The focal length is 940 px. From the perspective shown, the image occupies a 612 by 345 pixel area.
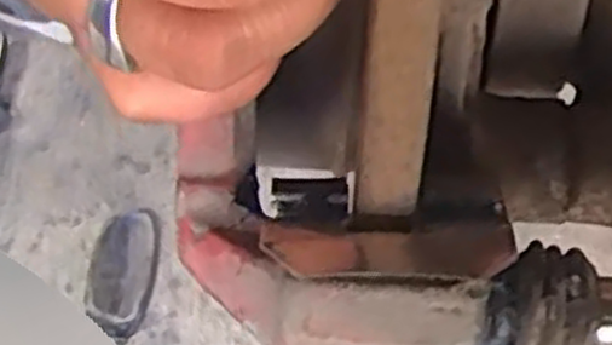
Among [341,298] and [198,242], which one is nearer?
[341,298]

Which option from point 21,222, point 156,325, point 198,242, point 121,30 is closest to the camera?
point 121,30

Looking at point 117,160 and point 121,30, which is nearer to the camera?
point 121,30

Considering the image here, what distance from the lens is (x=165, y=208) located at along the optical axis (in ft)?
2.00

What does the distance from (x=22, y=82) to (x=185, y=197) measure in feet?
1.74

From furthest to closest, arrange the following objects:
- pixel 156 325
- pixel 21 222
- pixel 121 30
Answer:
pixel 21 222 > pixel 156 325 > pixel 121 30

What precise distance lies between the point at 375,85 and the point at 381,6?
0.51 inches

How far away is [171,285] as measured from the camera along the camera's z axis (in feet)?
1.83

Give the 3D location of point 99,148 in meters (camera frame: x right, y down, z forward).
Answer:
(-0.143, -0.017, 0.640)

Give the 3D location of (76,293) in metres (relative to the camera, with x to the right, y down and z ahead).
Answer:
(-0.137, 0.073, 0.555)

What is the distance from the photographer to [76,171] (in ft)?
2.04

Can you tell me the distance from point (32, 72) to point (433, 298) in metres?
0.59

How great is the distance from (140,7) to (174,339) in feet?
1.31

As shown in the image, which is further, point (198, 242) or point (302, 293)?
point (198, 242)

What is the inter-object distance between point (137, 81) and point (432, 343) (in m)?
0.07

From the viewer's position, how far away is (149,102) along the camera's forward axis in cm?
16.9

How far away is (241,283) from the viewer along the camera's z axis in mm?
179

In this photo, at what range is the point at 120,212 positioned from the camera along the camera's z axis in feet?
1.95

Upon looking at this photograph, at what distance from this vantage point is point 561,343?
16.1 cm

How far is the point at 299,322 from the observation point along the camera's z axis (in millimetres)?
163

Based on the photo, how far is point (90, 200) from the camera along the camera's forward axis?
602mm

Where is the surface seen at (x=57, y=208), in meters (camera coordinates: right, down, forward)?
(-0.162, 0.024, 0.600)

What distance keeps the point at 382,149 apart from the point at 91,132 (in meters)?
0.52
